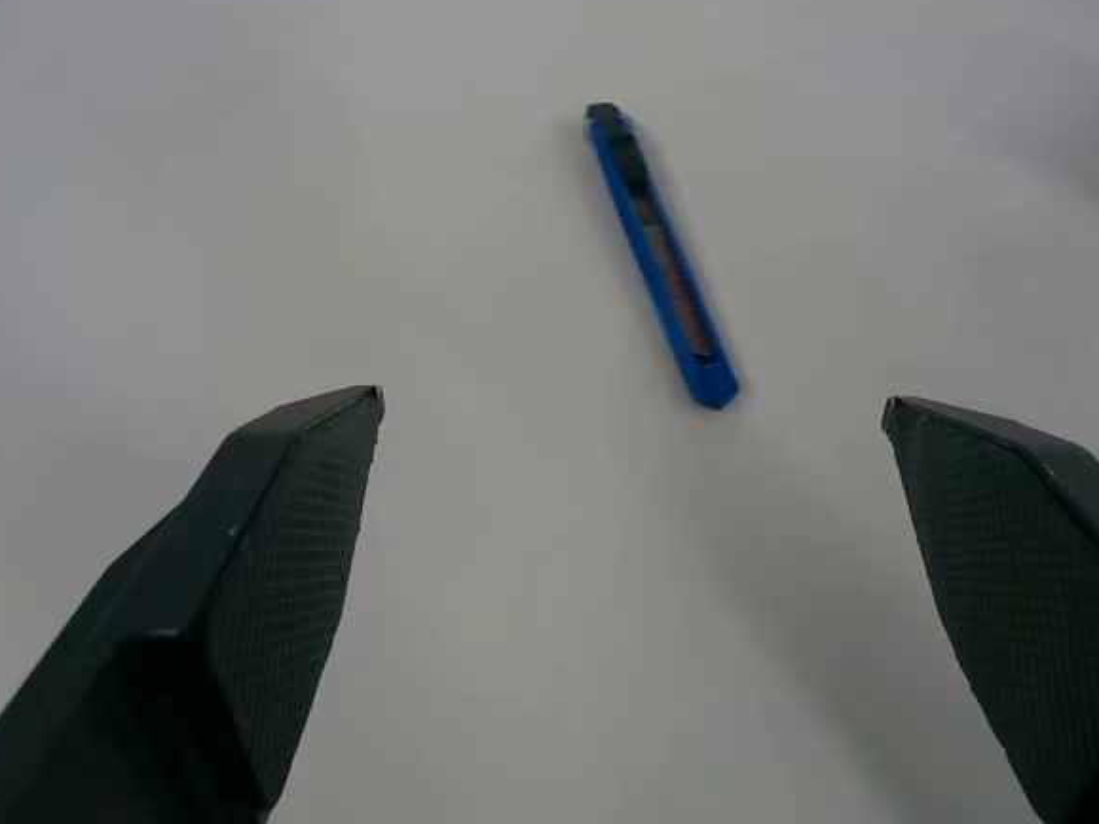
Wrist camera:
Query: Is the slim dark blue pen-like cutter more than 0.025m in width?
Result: No
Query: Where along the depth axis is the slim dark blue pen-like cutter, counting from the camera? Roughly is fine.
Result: Around 0.19m
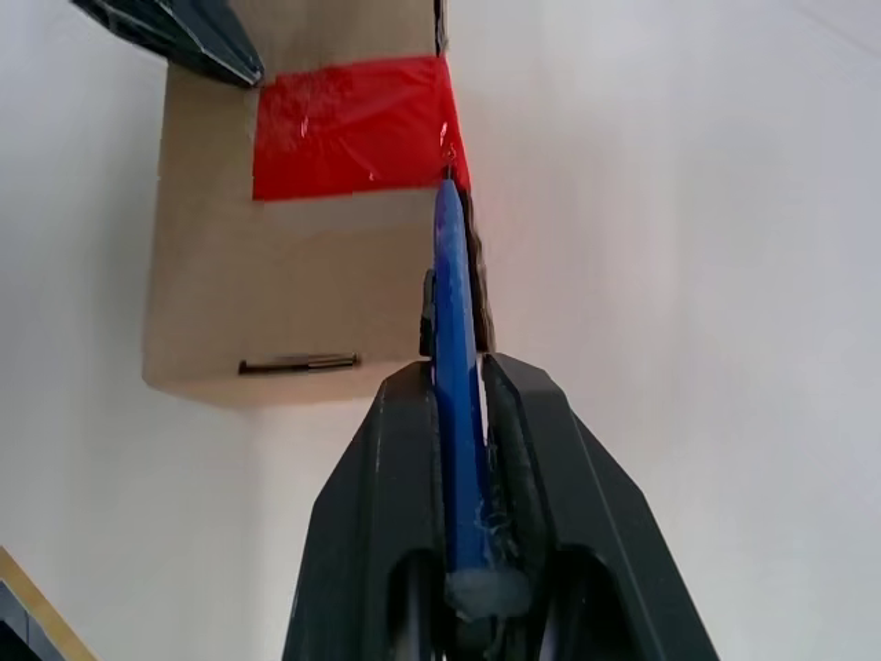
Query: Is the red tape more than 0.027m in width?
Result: Yes
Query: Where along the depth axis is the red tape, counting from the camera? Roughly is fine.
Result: Around 0.15m
